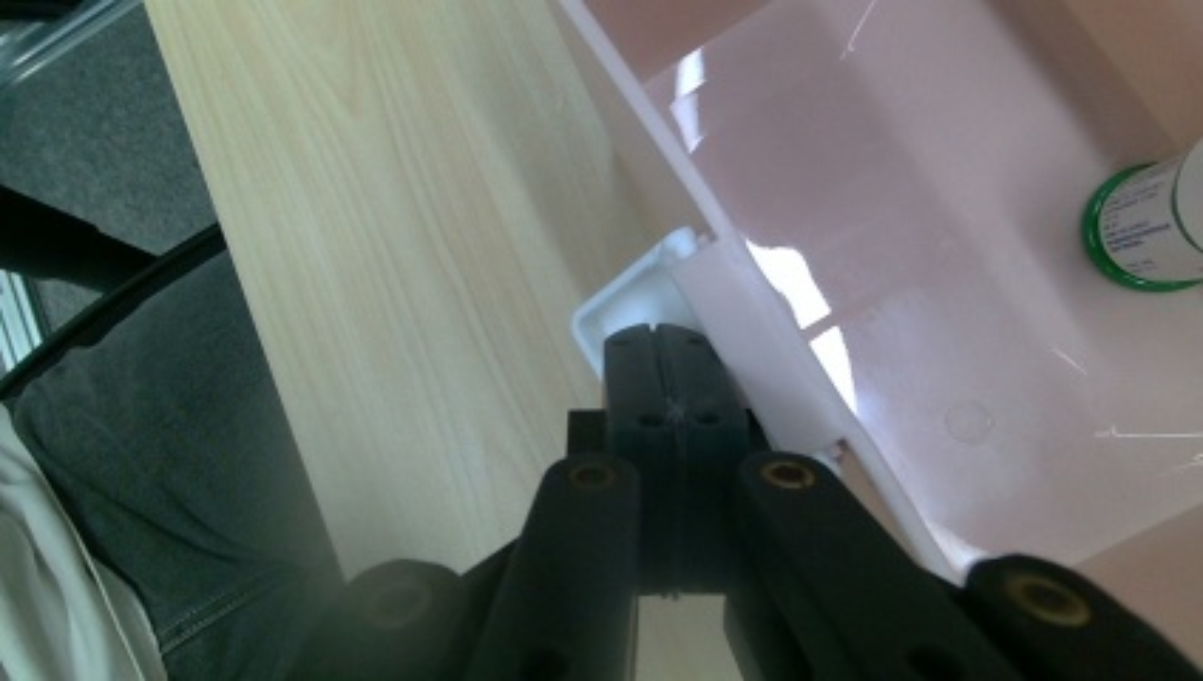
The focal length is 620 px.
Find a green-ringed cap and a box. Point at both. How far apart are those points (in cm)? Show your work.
Green-ringed cap: pixel (1150, 205), depth ≈ 17.1 cm
Box: pixel (909, 256), depth ≈ 20.0 cm
Offset in the image plane ≈ 5.4 cm
Depth offset = 20.0 - 17.1 = 2.9 cm
Straight-line distance = sqrt(offset in the image plane^2 + depth offset^2) = sqrt(5.4^2 + 2.9^2) = 6.1 cm
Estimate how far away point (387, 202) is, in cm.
23.7
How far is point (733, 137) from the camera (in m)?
0.21
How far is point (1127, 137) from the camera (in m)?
0.19
